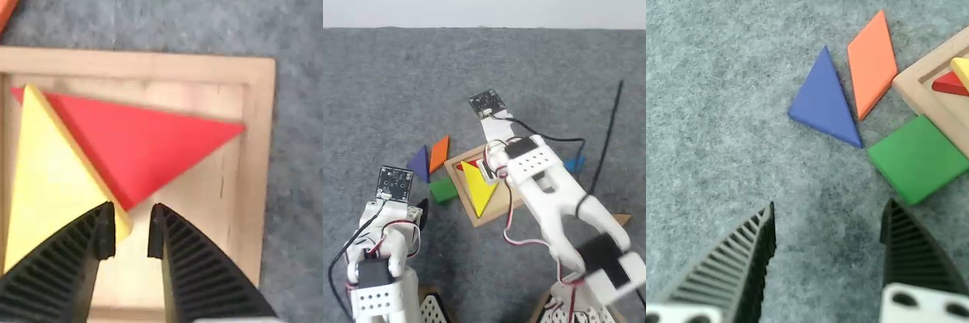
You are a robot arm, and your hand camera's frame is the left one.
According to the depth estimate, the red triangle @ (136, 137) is 144 millimeters from the camera.
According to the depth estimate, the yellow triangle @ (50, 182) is 141 millimeters from the camera.
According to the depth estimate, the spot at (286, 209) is 160 millimeters from the camera.
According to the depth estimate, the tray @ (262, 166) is 149 millimeters from the camera.
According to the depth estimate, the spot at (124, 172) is 146 millimeters from the camera.
